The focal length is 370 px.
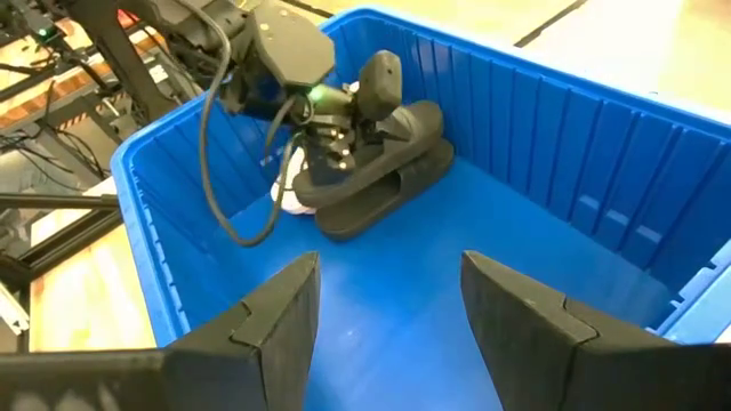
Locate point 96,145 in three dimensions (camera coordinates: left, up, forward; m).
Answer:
(2.042, 0.448, 2.813)

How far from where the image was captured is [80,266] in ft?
2.28

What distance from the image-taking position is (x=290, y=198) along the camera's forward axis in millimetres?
562

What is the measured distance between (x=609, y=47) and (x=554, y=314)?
2.68 meters

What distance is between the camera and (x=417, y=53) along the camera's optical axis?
53.3 cm

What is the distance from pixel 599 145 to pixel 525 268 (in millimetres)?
167

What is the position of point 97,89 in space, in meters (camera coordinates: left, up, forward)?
(1.105, 0.476, 1.528)

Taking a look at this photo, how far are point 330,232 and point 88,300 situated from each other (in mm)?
455

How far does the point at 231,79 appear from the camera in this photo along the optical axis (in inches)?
13.99

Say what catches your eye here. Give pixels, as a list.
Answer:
- black foam slide (378, 185)

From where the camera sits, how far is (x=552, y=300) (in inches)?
2.90

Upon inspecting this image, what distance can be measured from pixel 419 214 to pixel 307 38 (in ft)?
1.01

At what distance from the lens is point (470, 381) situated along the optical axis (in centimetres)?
39.4

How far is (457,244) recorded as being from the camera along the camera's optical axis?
503mm

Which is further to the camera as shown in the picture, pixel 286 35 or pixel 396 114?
pixel 396 114

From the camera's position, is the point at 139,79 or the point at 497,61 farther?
the point at 139,79

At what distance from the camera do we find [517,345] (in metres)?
0.08

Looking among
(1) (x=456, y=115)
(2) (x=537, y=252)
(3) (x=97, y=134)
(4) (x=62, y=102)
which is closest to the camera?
(2) (x=537, y=252)
